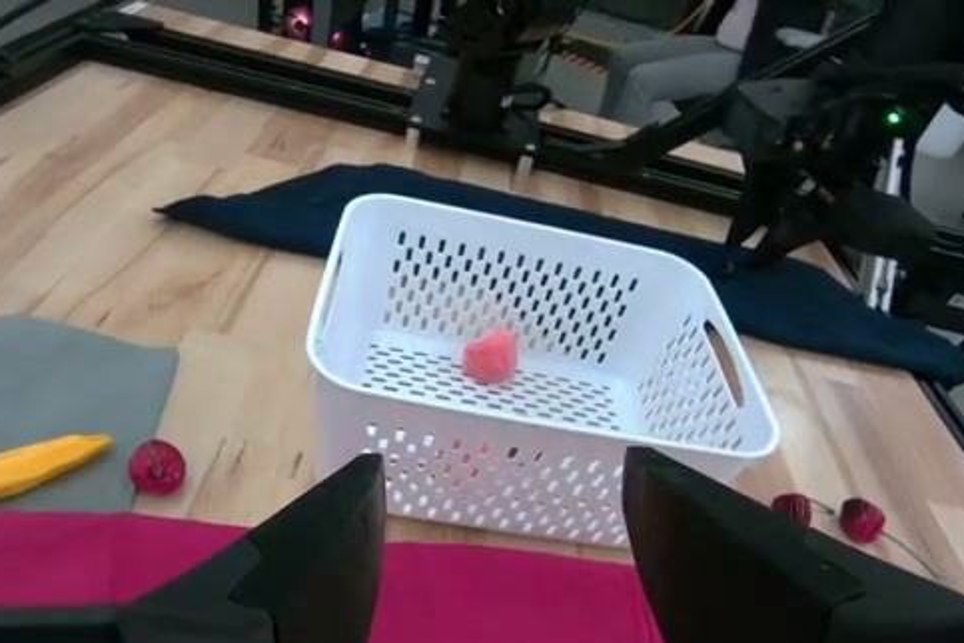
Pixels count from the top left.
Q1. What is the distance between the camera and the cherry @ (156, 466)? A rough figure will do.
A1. Somewhere near 27 cm.

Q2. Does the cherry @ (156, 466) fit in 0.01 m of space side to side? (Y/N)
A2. N.

